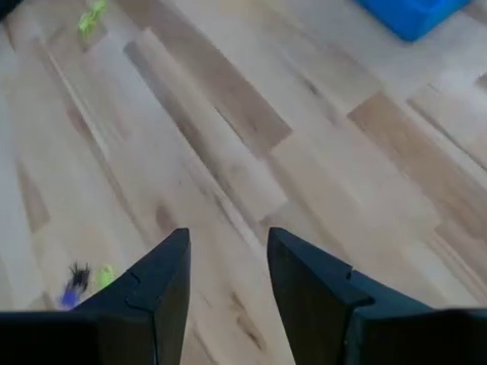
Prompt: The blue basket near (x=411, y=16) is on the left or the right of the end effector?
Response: right

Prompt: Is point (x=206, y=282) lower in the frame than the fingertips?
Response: yes

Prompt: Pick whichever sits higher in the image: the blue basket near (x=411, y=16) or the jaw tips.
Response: the blue basket near (x=411, y=16)

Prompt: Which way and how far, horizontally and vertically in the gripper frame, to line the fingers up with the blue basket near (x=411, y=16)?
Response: right: 15.9 centimetres, up: 8.9 centimetres

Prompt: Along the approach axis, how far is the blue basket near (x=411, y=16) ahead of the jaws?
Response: 20.1 centimetres

